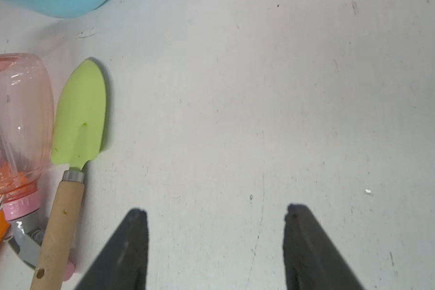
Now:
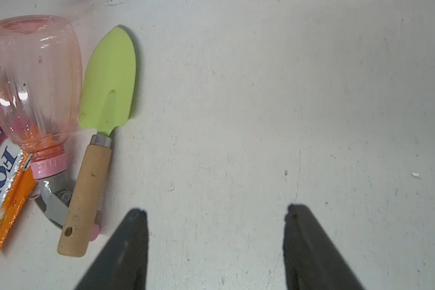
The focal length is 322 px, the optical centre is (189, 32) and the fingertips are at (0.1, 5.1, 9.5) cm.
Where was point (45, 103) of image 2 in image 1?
[15, 142]
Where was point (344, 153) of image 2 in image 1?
[303, 174]
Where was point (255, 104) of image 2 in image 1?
[220, 130]
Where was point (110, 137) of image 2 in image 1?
[82, 172]
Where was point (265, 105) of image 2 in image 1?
[229, 131]
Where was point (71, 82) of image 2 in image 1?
[42, 118]
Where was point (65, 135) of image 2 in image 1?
[38, 172]
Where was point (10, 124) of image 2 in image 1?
out of view
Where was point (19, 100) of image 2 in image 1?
out of view
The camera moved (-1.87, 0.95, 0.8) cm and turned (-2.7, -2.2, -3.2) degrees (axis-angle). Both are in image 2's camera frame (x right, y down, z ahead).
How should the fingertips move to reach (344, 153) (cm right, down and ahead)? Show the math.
Same point in image 1: (303, 174)
Lens distortion: small
With the camera's turn undone = (303, 174) rotated by (2.7, 2.2, 3.2) degrees = (307, 164)
Shift in x = 307 - 344 = -37 px
Pixels from centre = 307 - 189 = 118 px
Depth = (focal length * move right - pixels from centre * move ahead) / shift = (322 * (-1.87) - 118 * 0.8) / (-37) = (-602.14 - 94.4) / (-37) = -696.54 / (-37) = 18.8 cm
Right of the camera ~ 9.0 cm
Down from the camera ~ 6.6 cm
From the fingertips = (right, down, depth) - fingertips = (9.0, 6.6, 18.8) - (0.1, 5.1, 9.5) = (8.9, 1.5, 9.3) cm
Is that point where the fingertips would close? no
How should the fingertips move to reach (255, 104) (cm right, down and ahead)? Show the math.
Same point in image 1: (220, 130)
Lens distortion: small
With the camera's turn undone = (220, 130) rotated by (2.7, 2.2, 3.2) degrees = (227, 116)
Shift in x = 227 - 255 = -28 px
Pixels from centre = 227 - 189 = 38 px
Depth = (focal length * move right - pixels from centre * move ahead) / shift = (322 * (-1.87) - 38 * 0.8) / (-28) = (-602.14 - 30.4) / (-28) = -632.54 / (-28) = 22.6 cm
Right of the camera ~ 4.6 cm
Down from the camera ~ 4.7 cm
From the fingertips = (right, down, depth) - fingertips = (4.6, 4.7, 22.6) - (0.1, 5.1, 9.5) = (4.5, -0.4, 13.1) cm
Is that point where the fingertips would close? no
